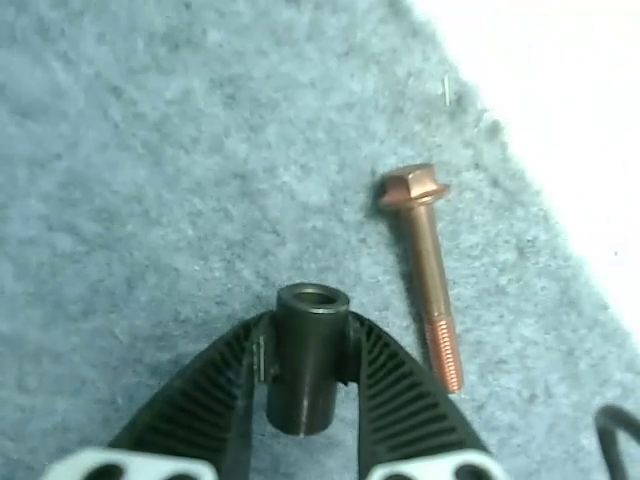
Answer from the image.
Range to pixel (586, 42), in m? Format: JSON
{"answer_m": 0.135}

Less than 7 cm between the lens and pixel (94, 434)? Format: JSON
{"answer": false}

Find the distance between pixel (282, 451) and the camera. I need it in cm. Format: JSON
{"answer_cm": 15.6}

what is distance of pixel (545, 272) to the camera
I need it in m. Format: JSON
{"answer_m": 0.148}

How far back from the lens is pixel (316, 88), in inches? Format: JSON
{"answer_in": 5.3}

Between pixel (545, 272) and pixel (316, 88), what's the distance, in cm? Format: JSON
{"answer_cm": 9.4}

